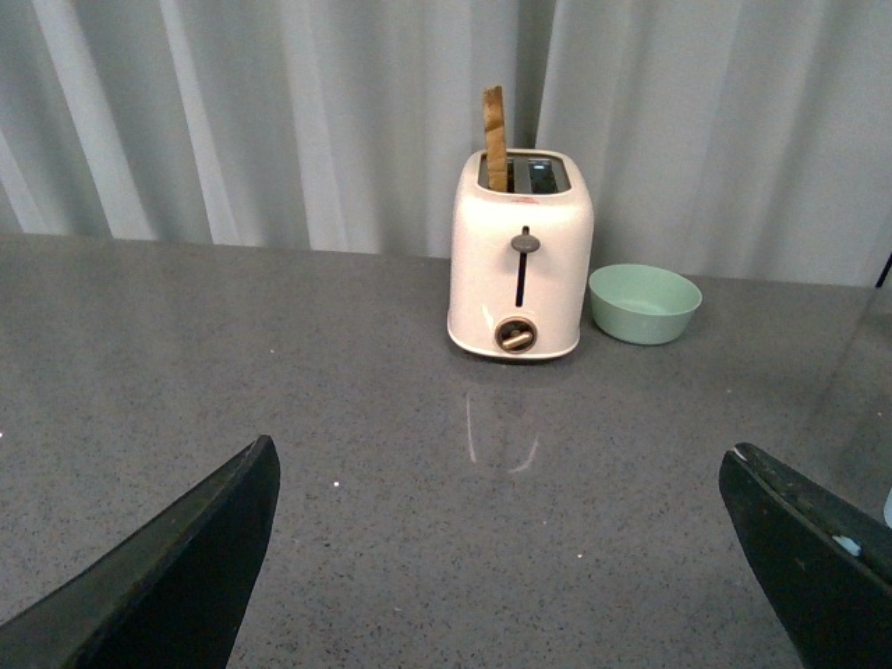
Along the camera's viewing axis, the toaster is 46.2cm out.
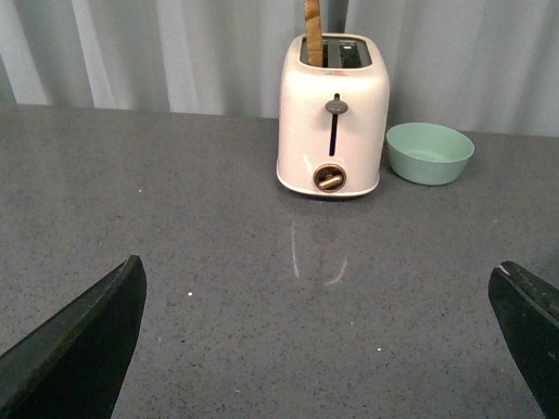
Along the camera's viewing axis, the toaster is 46.8cm out.
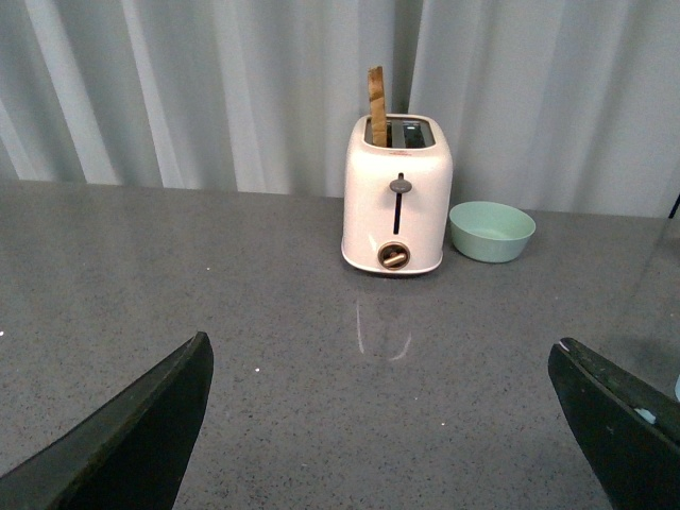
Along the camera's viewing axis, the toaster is 46.3cm out.
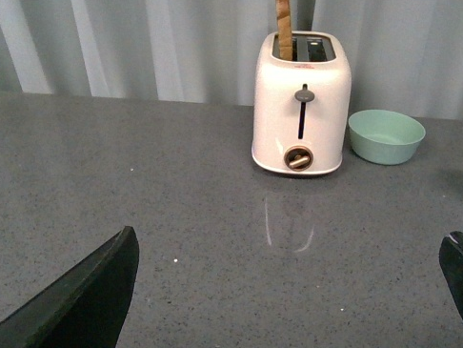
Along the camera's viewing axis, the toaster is 46.9cm out.
